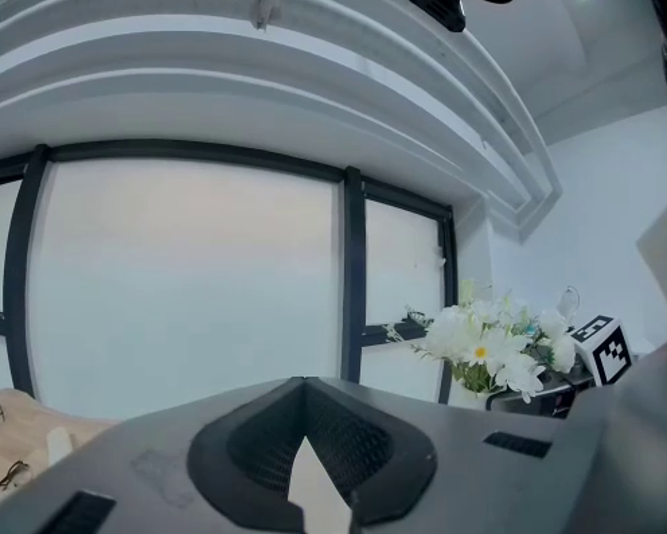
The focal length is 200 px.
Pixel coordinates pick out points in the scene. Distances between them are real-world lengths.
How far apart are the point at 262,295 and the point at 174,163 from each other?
729 mm

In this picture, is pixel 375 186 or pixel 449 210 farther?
pixel 449 210

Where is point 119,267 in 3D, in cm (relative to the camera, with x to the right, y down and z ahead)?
(-83.7, -1.5, 54.0)

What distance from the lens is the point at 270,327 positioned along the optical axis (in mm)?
830

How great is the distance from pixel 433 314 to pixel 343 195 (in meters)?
0.983

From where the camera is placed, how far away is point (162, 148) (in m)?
0.625

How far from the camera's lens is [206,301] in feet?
2.325

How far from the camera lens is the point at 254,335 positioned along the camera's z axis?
791 mm

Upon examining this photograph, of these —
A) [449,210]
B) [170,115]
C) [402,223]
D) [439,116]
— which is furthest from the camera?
[449,210]

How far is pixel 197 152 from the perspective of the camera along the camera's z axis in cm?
70.7

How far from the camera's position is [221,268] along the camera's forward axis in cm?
75.4

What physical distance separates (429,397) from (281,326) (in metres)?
1.221

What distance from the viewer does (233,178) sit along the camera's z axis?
32.19 inches

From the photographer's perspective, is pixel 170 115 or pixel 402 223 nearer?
pixel 170 115

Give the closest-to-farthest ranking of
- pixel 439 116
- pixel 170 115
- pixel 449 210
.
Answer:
1. pixel 170 115
2. pixel 439 116
3. pixel 449 210

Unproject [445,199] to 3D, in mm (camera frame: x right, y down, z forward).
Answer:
(814, -484, 1389)

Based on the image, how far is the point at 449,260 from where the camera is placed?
1435 mm

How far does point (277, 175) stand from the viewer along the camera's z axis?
92.5 centimetres

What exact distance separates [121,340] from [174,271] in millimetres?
372

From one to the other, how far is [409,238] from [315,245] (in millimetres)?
629

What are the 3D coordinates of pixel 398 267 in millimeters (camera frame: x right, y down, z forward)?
(381, -2, 1188)

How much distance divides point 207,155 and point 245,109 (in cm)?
28.7

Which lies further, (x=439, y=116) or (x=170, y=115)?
(x=439, y=116)
